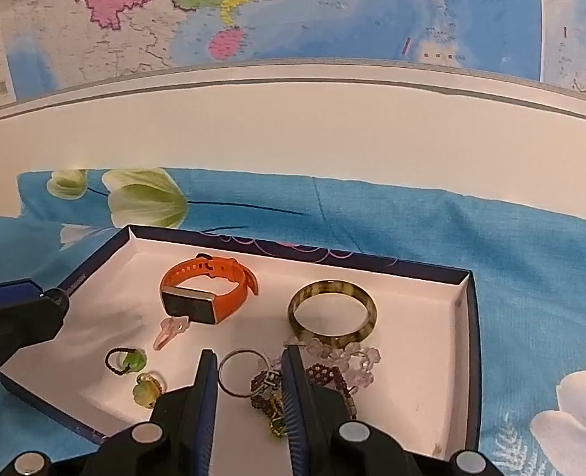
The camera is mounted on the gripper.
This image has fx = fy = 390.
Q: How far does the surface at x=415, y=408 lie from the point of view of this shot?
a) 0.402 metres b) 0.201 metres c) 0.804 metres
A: b) 0.201 metres
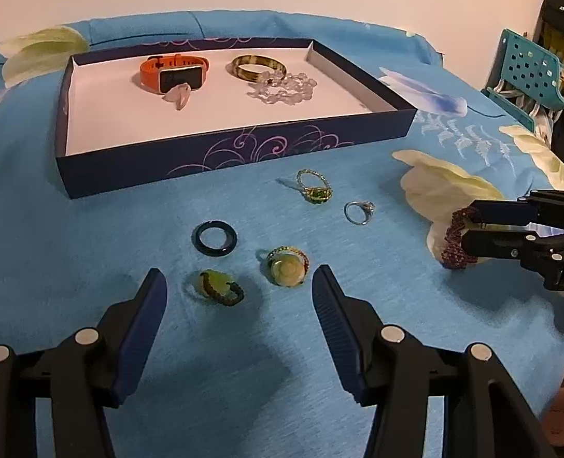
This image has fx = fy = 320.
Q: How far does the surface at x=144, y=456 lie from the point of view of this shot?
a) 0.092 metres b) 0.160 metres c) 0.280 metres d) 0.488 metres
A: a) 0.092 metres
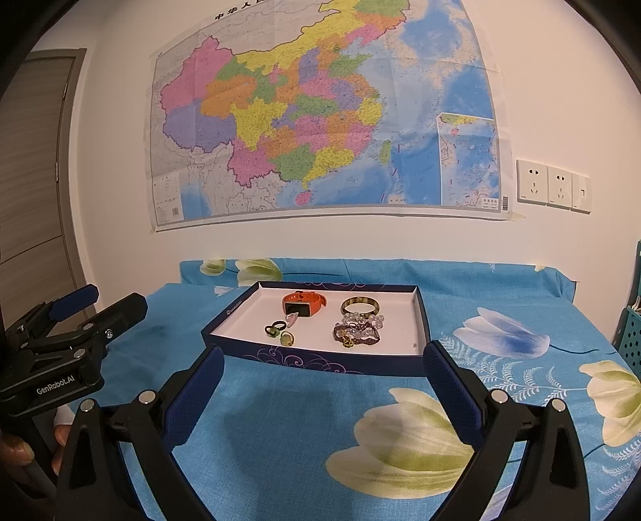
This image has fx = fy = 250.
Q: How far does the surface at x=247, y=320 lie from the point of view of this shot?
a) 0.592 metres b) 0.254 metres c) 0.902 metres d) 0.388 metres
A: d) 0.388 metres
